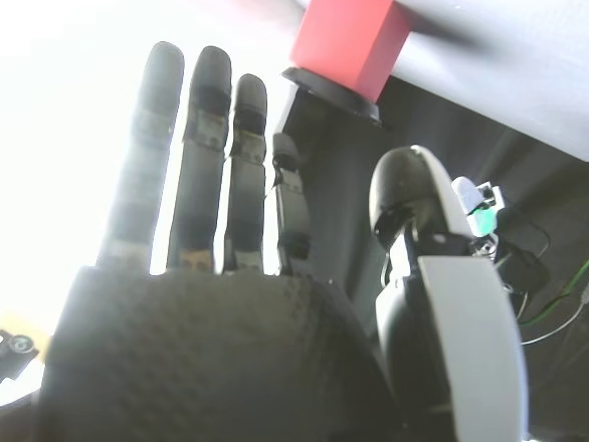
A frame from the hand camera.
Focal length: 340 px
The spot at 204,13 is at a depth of 55 cm.
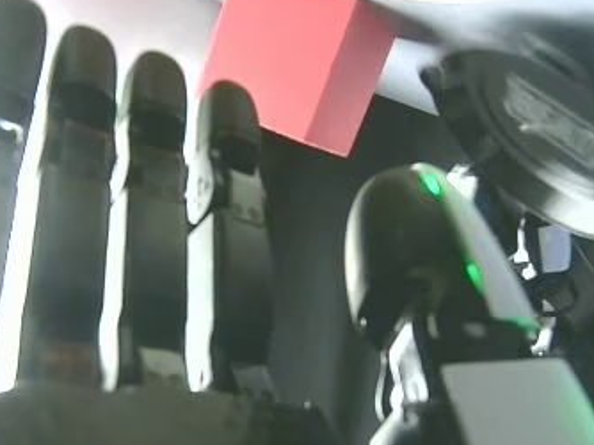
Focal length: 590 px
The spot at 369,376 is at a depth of 118 cm.
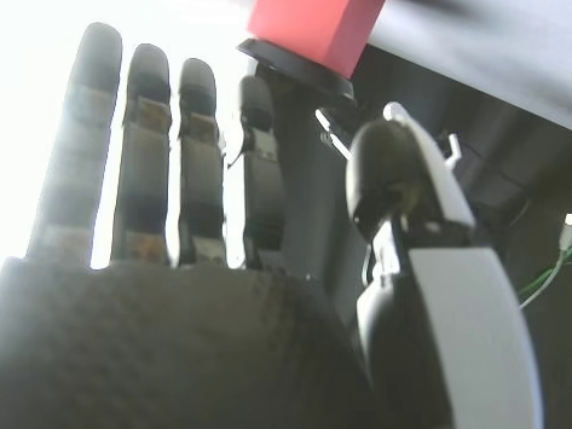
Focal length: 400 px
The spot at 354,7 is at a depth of 45 cm.
